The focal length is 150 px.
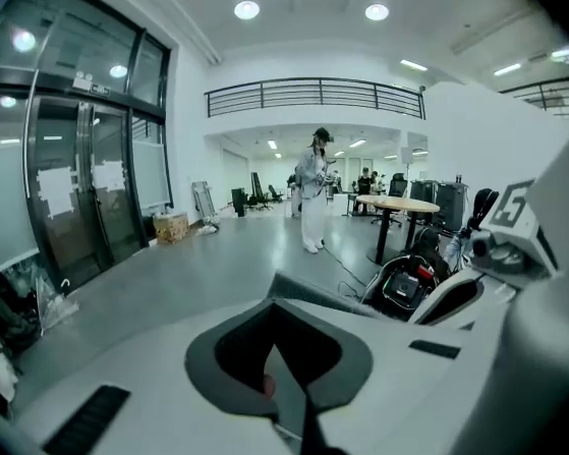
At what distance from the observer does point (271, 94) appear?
3.17 meters

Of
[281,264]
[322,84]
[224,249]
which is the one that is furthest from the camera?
[322,84]

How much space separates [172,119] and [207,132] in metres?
1.16

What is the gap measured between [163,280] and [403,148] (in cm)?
512.1

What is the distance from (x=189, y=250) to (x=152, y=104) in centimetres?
305.6

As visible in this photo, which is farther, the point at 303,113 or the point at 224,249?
the point at 303,113

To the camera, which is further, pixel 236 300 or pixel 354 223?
pixel 354 223

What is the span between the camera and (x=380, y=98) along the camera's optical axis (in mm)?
3043

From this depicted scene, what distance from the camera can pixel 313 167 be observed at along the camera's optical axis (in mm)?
1849

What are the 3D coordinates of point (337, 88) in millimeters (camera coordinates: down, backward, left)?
(-3585, -3045, -1440)

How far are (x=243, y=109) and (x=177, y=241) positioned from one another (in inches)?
142.53

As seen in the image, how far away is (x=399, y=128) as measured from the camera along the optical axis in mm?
3168

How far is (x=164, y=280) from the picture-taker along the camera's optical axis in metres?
1.44

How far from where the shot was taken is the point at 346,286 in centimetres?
145.8

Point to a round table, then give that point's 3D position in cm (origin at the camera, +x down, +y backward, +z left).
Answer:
(394, 205), at (-21.8, -137.0, -110.6)

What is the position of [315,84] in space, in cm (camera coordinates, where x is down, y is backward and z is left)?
(-361.9, -302.8, -84.8)

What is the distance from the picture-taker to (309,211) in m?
2.06

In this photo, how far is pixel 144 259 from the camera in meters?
1.86
